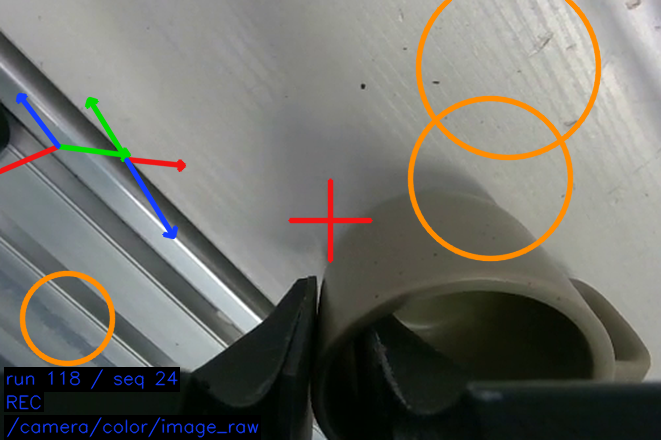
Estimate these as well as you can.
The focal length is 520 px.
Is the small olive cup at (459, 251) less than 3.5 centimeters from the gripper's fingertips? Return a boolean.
false
